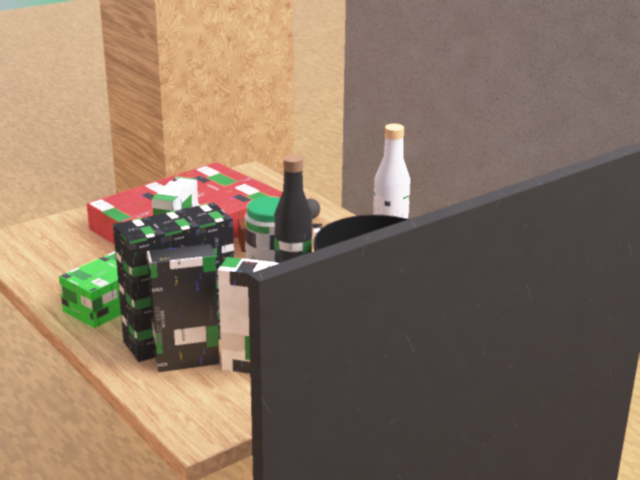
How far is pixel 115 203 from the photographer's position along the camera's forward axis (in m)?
1.834

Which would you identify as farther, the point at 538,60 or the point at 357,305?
the point at 538,60

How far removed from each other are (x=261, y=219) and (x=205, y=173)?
0.338m

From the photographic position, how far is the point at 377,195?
5.661 feet

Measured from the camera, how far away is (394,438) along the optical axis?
3.895 feet

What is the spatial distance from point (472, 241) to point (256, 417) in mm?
312

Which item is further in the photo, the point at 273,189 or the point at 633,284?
the point at 273,189

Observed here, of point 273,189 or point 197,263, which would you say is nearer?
point 197,263

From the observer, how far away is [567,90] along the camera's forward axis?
1751mm

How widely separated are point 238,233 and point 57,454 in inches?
31.69

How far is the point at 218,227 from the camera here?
1445 millimetres

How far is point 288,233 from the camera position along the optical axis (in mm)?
1585

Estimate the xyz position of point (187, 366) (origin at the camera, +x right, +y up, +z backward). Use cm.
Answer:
(-18.9, -18.0, -145.3)

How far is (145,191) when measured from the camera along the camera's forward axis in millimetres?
1883

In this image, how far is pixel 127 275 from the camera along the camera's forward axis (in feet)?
4.660

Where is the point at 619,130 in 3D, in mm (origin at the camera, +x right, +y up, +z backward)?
(495, 181, -1685)

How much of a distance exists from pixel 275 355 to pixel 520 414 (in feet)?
1.499

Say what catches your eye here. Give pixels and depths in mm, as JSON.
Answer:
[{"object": "box", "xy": [184, 307], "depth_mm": 1410}]
